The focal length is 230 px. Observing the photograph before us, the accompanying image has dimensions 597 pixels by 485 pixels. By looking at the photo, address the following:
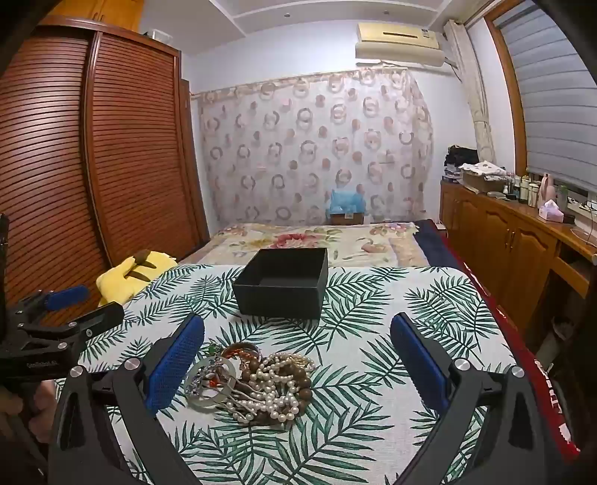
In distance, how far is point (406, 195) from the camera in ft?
6.479

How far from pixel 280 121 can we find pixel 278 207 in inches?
34.10

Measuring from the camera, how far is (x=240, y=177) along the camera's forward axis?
220.5 centimetres

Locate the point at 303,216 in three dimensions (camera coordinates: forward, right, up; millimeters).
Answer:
(2270, 61, 353)

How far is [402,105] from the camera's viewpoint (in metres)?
1.647

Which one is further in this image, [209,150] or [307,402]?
[209,150]

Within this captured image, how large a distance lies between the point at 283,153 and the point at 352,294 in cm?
198.1

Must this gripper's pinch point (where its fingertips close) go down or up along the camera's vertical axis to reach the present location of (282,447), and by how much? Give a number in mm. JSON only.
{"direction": "down", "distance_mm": 143}

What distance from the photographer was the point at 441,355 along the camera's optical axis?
0.069m

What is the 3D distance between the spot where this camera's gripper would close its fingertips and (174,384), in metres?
0.078

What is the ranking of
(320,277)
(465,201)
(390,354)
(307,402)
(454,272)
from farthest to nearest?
(465,201), (454,272), (320,277), (390,354), (307,402)

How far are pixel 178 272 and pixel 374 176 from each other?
1958 millimetres

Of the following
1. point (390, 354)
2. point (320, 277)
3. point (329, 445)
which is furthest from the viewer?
point (320, 277)

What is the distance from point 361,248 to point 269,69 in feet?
6.399

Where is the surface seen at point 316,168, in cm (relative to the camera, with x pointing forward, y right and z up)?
(207.5, 18.5, 79.2)

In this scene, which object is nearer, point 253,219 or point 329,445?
point 329,445

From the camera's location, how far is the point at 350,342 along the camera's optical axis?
10.66 inches

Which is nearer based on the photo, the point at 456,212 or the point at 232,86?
the point at 456,212

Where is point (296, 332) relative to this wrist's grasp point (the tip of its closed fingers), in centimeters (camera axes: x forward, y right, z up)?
(17.0, -0.2, -7.4)

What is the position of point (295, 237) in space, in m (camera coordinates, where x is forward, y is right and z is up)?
(1.419, -0.010, 0.088)

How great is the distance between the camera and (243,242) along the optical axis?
1383 millimetres

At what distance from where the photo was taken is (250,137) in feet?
6.651

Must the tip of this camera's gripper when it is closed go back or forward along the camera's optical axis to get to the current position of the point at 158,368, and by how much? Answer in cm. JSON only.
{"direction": "back", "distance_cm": 6.3}

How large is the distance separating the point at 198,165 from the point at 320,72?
1.561 m

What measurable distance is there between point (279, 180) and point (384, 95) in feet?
4.389

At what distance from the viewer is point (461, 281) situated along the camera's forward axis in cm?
33.8

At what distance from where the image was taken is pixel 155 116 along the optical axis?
3.116ft
